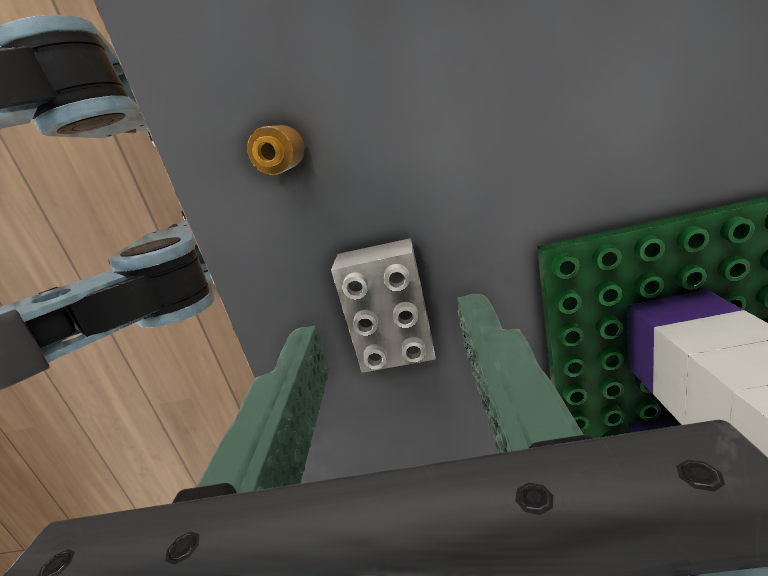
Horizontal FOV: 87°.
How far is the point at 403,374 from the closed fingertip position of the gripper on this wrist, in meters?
0.048

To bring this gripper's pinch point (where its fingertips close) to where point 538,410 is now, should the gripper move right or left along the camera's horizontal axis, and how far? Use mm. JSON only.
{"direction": "right", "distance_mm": 30}

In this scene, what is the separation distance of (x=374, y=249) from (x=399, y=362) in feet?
0.157

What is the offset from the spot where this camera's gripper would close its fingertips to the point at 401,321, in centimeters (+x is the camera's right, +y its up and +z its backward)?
(0.4, 0.4, -0.5)

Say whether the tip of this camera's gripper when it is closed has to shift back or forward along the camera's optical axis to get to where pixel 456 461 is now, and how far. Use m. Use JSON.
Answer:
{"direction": "back", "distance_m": 0.090}

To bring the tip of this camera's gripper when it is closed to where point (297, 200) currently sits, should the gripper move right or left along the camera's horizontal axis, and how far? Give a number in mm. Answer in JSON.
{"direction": "left", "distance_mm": 37}

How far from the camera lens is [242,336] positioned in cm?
18.7

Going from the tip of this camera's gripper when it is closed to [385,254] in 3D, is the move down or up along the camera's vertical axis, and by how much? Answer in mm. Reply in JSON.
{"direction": "up", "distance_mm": 30}

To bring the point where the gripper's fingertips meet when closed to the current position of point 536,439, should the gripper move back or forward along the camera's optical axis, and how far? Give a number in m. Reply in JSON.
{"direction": "back", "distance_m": 0.074}

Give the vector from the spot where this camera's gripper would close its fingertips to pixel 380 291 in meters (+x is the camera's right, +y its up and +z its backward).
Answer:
(-0.004, 0.016, -0.003)

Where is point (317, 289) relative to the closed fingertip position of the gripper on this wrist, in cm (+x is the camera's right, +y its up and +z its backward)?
(-3.2, 1.7, -2.5)

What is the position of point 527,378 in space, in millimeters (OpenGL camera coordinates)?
(34, -21, -95)

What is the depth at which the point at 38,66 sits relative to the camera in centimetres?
37.2

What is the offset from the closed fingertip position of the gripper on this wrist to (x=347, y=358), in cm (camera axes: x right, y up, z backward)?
(-2.0, -1.6, -3.8)

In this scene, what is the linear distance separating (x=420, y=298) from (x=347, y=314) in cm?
2.9

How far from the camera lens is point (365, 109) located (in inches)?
5.82

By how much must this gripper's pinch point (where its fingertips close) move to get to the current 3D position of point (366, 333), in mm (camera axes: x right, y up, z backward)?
(-9, 0, -6)

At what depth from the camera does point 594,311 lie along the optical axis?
0.170 meters

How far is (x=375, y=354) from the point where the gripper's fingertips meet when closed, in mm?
18

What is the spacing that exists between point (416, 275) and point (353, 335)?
36mm
